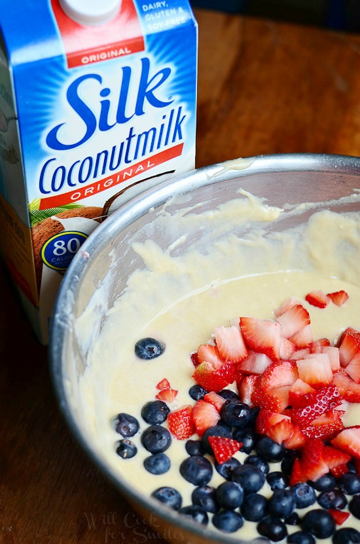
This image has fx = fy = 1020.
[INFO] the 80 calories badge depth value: 50.9 cm.
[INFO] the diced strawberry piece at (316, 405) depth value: 48.6 cm.
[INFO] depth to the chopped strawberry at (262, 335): 51.7 cm.
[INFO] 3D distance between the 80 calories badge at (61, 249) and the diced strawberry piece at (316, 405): 14.7 cm.
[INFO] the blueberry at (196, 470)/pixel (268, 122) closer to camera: The blueberry at (196, 470).
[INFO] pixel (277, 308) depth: 55.7 cm.
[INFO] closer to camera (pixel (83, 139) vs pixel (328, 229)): Pixel (83, 139).
